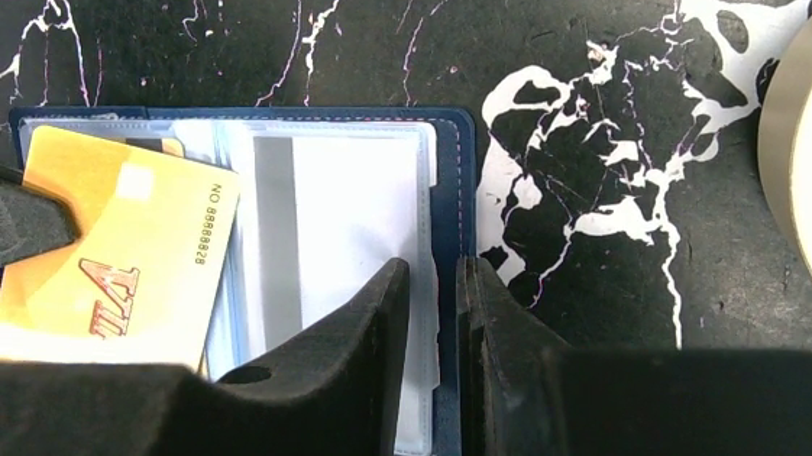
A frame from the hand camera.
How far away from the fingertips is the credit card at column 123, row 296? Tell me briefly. The credit card at column 123, row 296 is 9.1 cm away.
